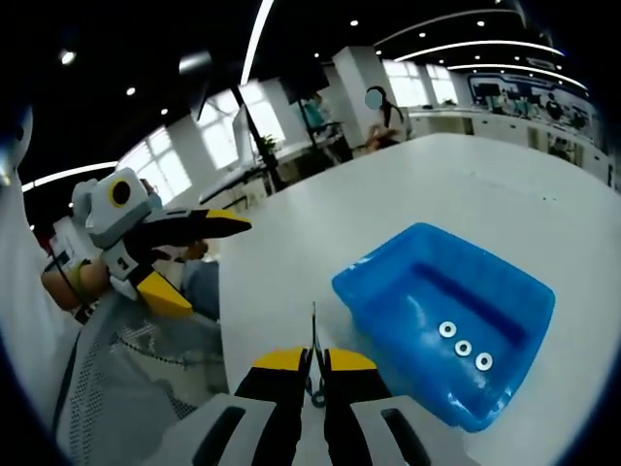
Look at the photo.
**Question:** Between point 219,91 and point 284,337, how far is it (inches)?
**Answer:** Roughly 180.1 inches in a straight line.

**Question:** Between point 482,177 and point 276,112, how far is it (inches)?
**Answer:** Roughly 167.0 inches in a straight line.

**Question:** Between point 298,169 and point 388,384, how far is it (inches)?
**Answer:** Roughly 112.1 inches in a straight line.

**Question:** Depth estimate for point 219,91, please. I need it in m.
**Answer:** Its depth is about 2.877 metres.

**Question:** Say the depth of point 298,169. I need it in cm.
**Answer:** It's roughly 269.4 centimetres from the lens.

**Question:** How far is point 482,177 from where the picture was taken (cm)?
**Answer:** Looks like 32.9 centimetres.

